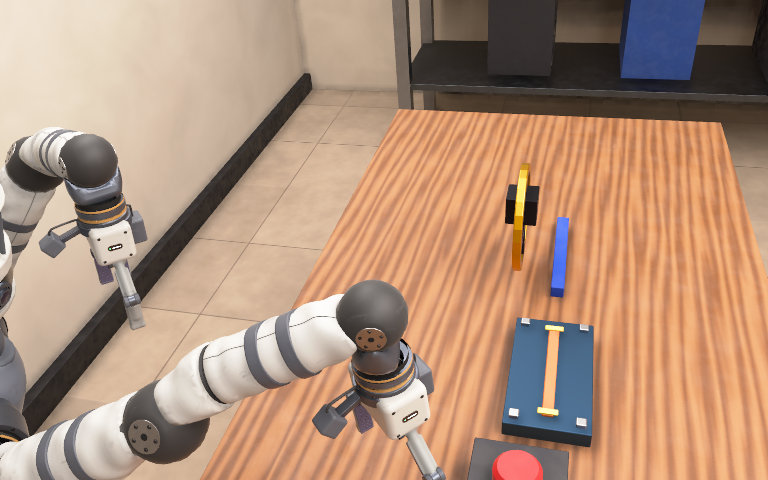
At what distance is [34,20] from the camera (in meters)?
2.047

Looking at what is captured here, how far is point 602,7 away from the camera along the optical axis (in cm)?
351.6

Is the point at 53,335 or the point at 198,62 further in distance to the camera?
the point at 198,62

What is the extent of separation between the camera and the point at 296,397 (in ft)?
3.457

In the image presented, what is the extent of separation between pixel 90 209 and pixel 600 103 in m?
3.319

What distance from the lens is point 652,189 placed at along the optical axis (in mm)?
1456

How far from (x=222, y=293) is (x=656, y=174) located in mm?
1690

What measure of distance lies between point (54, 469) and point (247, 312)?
5.865 ft

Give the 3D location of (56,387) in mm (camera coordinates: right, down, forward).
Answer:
(-1044, 470, 2217)

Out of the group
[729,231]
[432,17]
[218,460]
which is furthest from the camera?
[432,17]

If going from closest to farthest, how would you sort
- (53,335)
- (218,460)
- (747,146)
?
(218,460)
(53,335)
(747,146)

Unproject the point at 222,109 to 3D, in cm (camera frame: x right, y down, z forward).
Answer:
(-74.4, -60.1, 320.5)

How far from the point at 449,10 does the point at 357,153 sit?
957 millimetres

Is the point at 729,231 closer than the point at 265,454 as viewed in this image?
No

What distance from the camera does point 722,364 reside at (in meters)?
1.047

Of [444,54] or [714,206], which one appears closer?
[714,206]

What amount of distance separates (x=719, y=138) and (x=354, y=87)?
2761 mm

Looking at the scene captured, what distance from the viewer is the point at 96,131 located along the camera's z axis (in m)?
2.360

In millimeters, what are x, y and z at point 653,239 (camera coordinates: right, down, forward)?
(509, -1, 1314)

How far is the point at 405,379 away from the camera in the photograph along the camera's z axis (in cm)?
69.0

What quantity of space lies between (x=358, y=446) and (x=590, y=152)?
948mm

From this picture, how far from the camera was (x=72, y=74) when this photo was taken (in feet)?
7.291

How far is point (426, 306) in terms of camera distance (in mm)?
1203
